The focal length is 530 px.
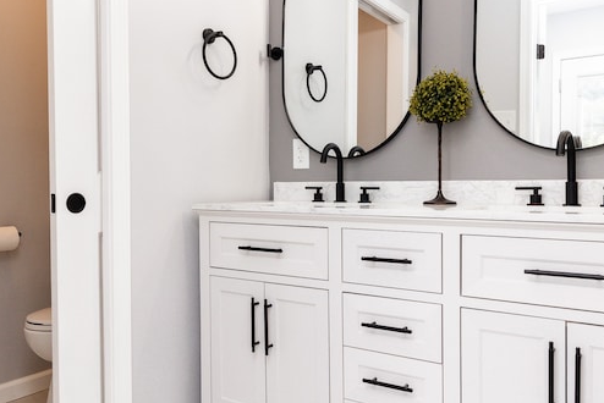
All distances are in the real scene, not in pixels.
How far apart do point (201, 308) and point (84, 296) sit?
0.42 metres

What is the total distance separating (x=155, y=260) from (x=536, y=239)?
4.01 ft

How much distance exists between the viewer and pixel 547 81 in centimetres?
166

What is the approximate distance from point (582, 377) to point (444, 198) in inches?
30.0

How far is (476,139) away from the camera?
5.87 ft

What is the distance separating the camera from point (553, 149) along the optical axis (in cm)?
164

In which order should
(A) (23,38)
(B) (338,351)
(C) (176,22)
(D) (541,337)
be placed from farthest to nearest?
(A) (23,38)
(C) (176,22)
(B) (338,351)
(D) (541,337)

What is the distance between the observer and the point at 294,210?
1657mm

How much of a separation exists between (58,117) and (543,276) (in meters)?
1.40

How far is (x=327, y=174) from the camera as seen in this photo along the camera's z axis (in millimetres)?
2141

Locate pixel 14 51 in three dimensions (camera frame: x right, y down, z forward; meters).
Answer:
(-1.32, -0.69, 2.51)

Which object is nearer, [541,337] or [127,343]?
[541,337]

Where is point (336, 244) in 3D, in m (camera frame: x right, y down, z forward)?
(0.10, 0.13, 1.59)

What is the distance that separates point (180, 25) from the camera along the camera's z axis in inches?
75.0

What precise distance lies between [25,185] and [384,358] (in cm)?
193

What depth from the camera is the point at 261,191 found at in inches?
89.0

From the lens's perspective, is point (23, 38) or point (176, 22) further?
point (23, 38)

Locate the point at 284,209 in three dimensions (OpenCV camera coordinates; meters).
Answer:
(-0.05, 0.02, 1.68)

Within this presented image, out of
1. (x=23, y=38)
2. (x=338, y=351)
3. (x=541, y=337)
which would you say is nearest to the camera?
(x=541, y=337)

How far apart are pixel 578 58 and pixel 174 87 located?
1.34 meters

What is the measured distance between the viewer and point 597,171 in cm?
157

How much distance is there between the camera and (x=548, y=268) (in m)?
1.23

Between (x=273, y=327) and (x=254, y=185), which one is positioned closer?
(x=273, y=327)
